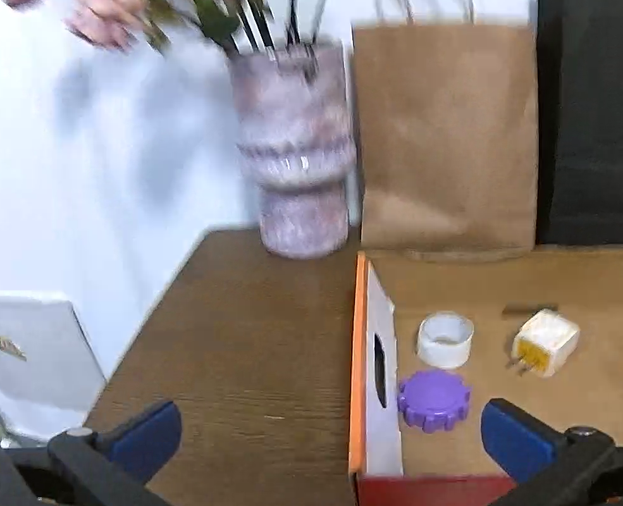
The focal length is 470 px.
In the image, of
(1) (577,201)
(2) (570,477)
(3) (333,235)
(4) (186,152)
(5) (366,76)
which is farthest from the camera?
(4) (186,152)

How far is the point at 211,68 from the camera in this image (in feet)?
1.867

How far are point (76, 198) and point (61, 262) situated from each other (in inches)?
5.77

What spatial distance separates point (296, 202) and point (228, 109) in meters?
0.177

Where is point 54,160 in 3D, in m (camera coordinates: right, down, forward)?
(-0.415, -0.154, 0.674)

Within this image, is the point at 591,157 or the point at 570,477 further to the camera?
the point at 591,157

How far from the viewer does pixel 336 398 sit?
0.356m

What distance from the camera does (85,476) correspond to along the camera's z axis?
7.1 centimetres

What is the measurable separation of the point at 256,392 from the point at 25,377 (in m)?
0.910

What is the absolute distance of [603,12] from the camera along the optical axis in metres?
0.358

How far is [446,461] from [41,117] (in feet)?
2.365

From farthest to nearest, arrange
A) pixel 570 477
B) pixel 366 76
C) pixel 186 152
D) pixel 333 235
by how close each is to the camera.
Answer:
pixel 186 152
pixel 333 235
pixel 366 76
pixel 570 477

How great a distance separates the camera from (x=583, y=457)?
74mm

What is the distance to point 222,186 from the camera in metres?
0.650

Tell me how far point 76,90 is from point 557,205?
65.7 centimetres

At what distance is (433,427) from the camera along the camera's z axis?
30.9 centimetres

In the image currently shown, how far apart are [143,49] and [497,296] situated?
0.531 meters

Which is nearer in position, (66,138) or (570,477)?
(570,477)

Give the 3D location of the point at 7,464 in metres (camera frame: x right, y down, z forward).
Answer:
(-0.058, 0.038, 0.069)

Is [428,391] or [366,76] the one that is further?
[366,76]

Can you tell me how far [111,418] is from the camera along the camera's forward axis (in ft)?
1.158

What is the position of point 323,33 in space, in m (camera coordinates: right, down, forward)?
(0.012, -0.262, 0.520)

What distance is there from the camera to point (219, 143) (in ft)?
2.030
